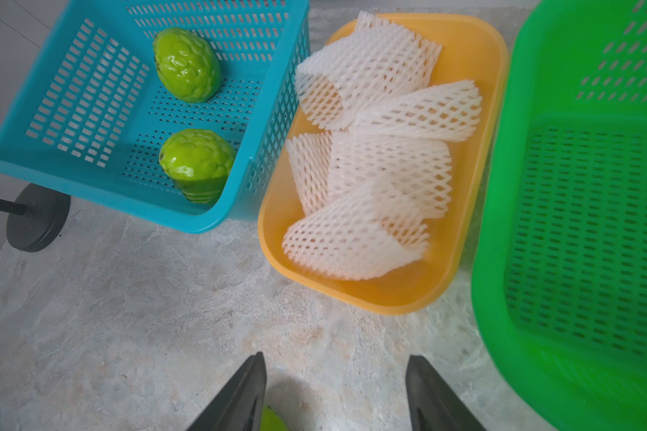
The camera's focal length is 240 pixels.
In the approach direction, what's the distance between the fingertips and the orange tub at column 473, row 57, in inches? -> 7.6 in.
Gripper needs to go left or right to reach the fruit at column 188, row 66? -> Left.
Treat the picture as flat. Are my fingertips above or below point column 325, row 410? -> Above.
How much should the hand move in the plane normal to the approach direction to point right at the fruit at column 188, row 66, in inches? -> Left 7.3 in and up 4.8 in.
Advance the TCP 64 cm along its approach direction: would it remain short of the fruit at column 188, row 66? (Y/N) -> N.
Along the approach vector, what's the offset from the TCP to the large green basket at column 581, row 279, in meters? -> 0.096 m.
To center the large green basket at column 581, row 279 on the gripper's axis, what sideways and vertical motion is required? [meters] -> Right 0.198 m and down 0.033 m.
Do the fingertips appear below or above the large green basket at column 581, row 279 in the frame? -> Below.
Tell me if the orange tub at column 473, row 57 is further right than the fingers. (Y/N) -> Y.
